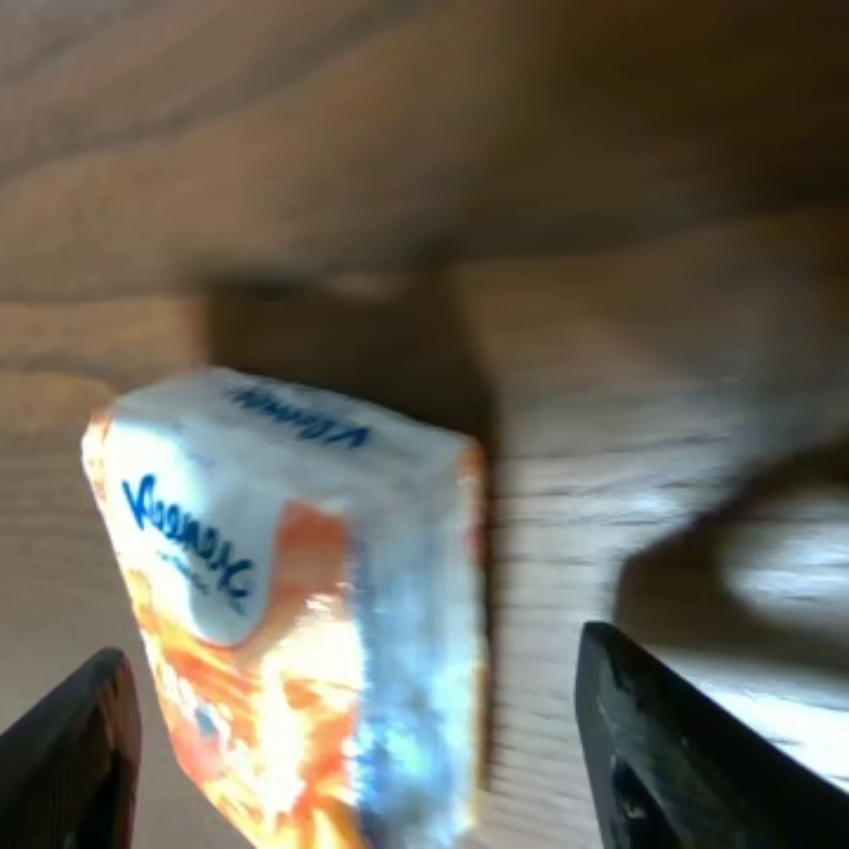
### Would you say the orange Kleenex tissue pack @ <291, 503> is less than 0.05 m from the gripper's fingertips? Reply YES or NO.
YES

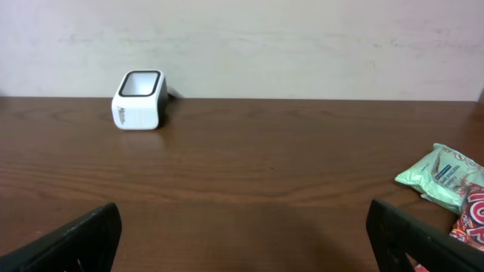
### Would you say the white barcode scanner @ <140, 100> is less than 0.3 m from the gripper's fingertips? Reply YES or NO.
NO

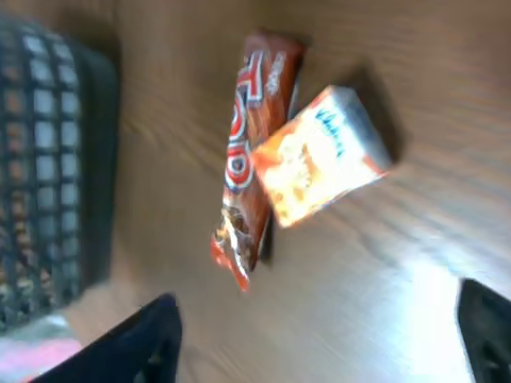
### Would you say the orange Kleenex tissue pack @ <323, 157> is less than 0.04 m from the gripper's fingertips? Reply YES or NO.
NO

